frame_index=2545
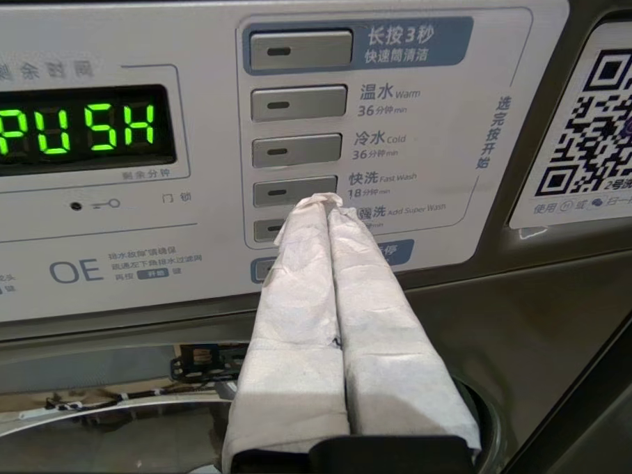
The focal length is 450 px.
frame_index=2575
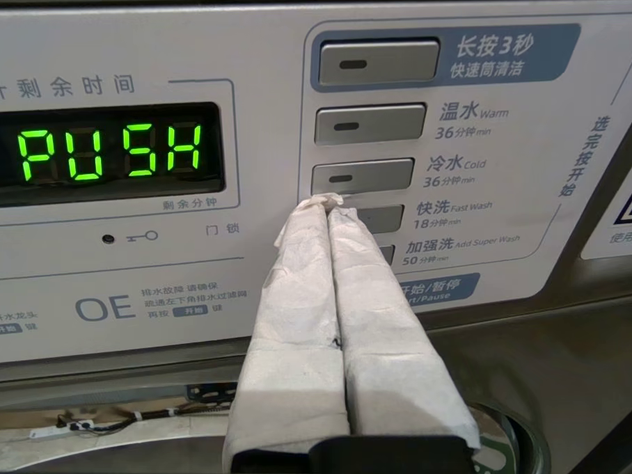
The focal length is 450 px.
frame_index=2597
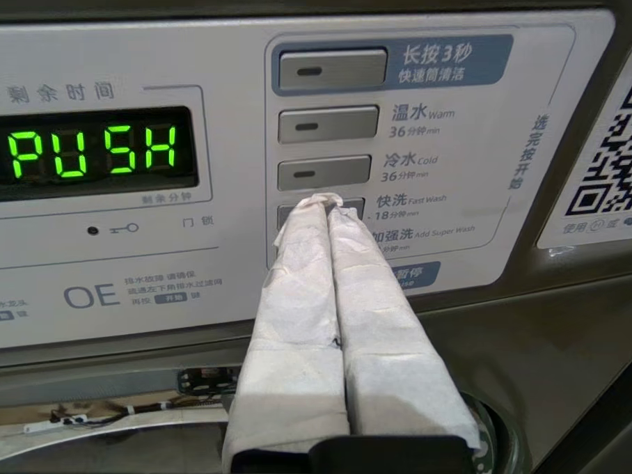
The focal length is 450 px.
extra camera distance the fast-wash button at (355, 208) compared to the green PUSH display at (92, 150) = 1.1 inches
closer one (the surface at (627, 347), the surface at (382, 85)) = the surface at (382, 85)
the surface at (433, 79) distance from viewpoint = 4.5 inches
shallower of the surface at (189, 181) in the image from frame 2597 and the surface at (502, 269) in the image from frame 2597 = the surface at (189, 181) in the image from frame 2597
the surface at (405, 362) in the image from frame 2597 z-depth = 3.3 inches
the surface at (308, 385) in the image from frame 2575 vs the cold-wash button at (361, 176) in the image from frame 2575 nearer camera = the surface at (308, 385) in the image from frame 2575
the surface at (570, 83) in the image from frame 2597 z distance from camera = 5.2 inches
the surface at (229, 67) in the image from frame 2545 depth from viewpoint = 4.3 inches
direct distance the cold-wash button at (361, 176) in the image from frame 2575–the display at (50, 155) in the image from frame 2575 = 2.9 inches
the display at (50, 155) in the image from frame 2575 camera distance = 3.8 inches
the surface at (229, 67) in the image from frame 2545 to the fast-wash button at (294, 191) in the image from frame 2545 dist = 1.7 inches
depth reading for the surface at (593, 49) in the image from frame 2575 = 4.3 inches
